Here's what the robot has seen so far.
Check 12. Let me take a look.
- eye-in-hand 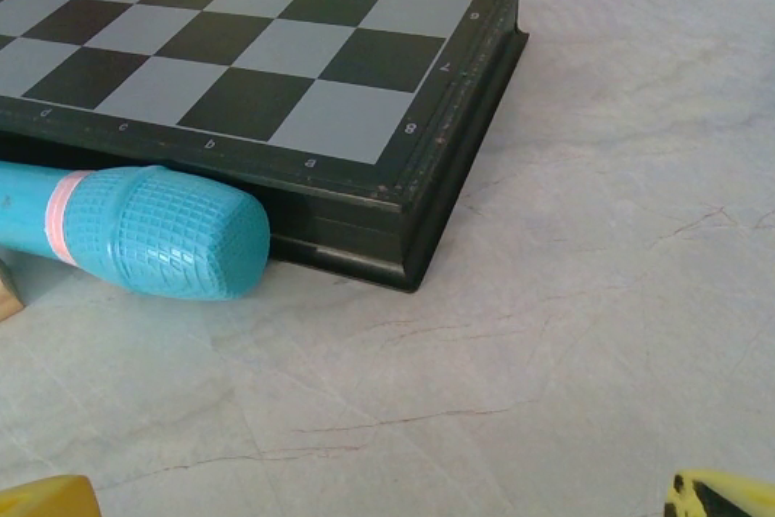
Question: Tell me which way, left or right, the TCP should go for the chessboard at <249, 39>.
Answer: Left.

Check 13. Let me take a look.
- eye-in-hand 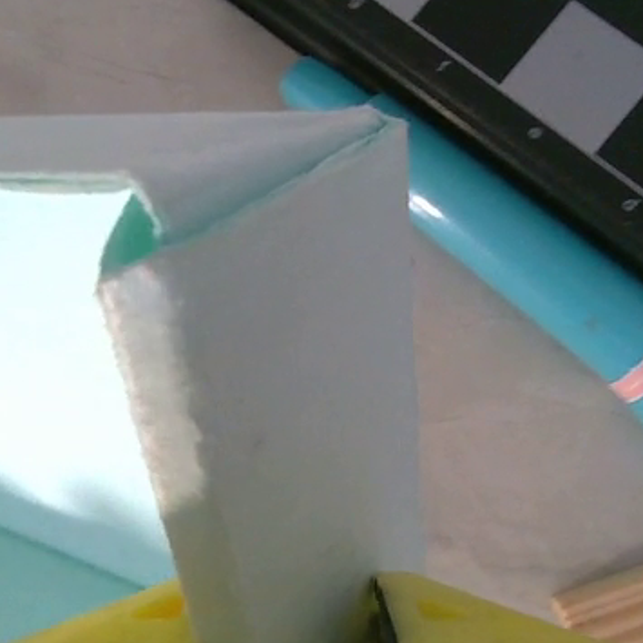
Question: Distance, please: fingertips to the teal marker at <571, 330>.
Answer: About 18.4 centimeters.

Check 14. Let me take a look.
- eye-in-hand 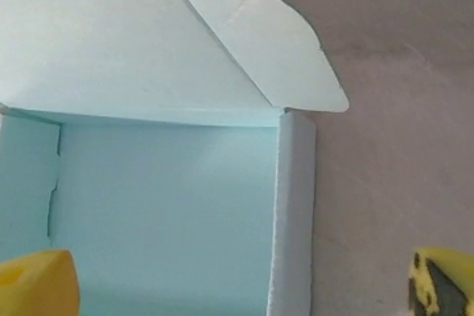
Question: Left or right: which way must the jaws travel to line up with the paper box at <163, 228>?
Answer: Left.

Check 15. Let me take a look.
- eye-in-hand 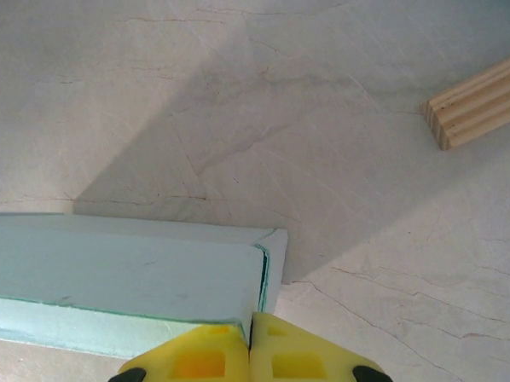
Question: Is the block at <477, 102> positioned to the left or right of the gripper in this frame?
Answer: Right.

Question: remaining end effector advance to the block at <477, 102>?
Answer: About 10.8 centimeters.

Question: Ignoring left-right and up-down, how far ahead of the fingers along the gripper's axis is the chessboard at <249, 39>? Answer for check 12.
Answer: About 19.8 centimeters.

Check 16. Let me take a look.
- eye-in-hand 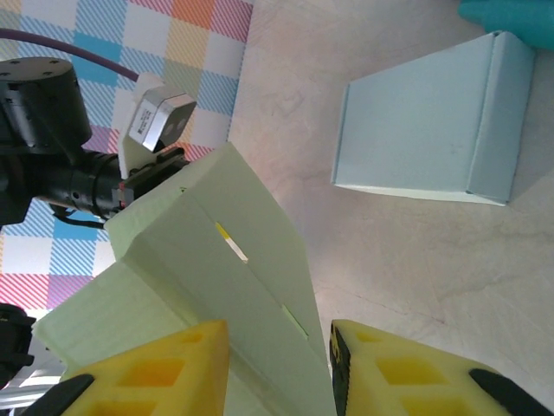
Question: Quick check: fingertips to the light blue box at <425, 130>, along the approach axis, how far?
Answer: About 18.2 centimeters.

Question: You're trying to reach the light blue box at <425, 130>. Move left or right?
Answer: Right.

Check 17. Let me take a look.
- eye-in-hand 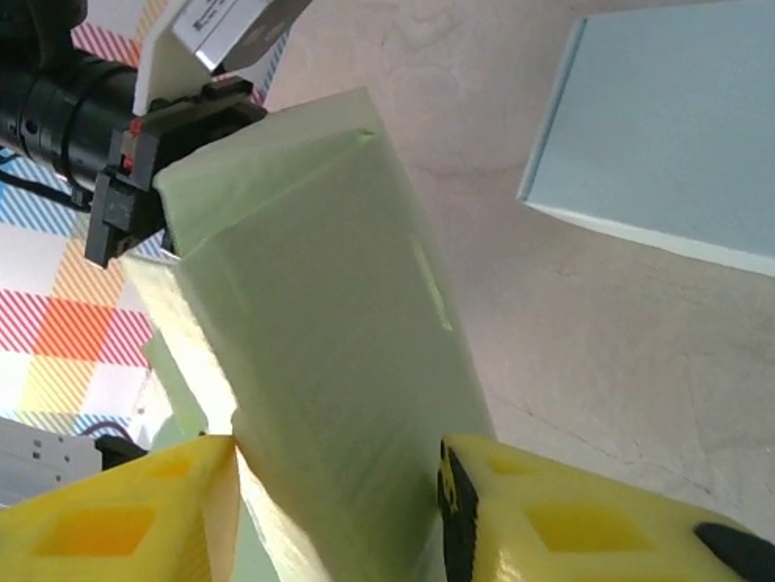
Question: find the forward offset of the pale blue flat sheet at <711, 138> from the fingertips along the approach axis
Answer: About 17.6 centimeters.

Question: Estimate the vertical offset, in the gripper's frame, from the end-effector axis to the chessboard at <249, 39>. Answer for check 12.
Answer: 6.0 centimeters up.

